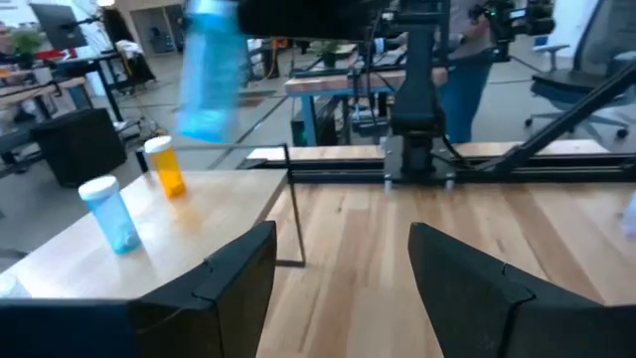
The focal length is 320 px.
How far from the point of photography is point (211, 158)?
3084mm

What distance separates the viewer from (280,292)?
40.5cm

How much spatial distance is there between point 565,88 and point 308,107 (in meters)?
1.986

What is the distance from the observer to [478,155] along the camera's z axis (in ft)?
1.997

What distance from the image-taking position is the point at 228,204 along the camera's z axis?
1.064ft

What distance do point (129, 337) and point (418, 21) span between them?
52.8 centimetres

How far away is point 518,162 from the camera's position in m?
0.548

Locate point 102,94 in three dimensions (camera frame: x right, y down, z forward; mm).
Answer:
(-2659, -1060, 3902)

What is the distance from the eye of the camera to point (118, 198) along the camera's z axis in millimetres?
260

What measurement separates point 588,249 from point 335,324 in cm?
33.6

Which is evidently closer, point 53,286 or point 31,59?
point 53,286

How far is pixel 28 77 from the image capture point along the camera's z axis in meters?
2.967

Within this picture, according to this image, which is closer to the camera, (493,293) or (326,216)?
(493,293)

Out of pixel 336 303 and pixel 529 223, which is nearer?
pixel 336 303

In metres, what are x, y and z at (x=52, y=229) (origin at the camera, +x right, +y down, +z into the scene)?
(-1.873, 0.333, 2.226)

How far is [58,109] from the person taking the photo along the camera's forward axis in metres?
3.391

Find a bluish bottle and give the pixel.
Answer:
(210, 69)

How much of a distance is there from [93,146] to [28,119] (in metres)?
0.966
